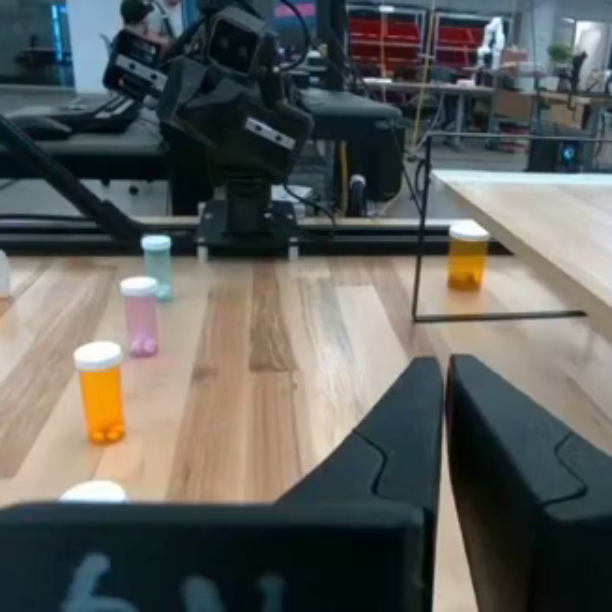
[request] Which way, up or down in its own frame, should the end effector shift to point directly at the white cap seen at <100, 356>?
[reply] Down.
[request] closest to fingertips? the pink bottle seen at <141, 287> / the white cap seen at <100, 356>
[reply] The white cap.
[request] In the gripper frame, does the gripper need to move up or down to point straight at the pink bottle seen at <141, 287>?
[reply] Down.
